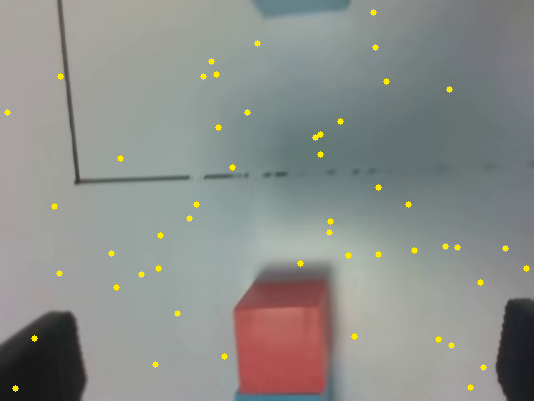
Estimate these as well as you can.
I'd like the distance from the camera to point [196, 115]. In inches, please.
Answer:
8.3 inches
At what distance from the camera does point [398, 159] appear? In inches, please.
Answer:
7.6 inches
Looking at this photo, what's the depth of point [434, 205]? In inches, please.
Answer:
7.6 inches
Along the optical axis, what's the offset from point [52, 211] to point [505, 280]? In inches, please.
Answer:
-1.9 inches
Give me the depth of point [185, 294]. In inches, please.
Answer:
8.9 inches
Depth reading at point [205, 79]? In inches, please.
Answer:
8.1 inches
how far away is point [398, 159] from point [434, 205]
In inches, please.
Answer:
1.1 inches
